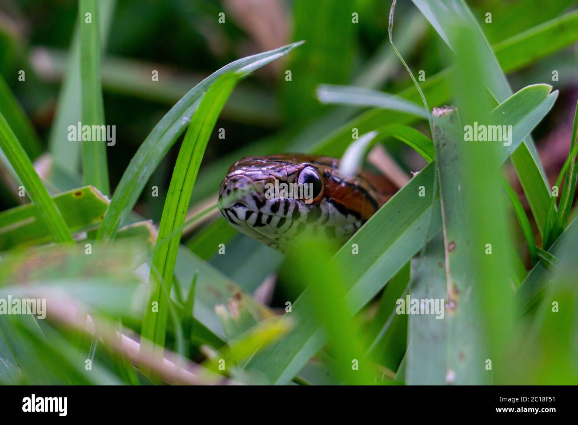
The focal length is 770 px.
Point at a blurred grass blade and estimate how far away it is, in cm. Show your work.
Position in the image: (386, 246)
Endpoints: (263, 371), (543, 84)
Size in pixels = sqrt((543 - 263)^2 + (371 - 84)^2) = 401 px
Actual size ≈ 6.5 cm
Distance = focal length * actual size / size in pixels = 770 * 6.5 / 401 = 12.5 cm
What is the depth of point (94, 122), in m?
0.154
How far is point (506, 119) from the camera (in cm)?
12.7
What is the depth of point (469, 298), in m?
0.111
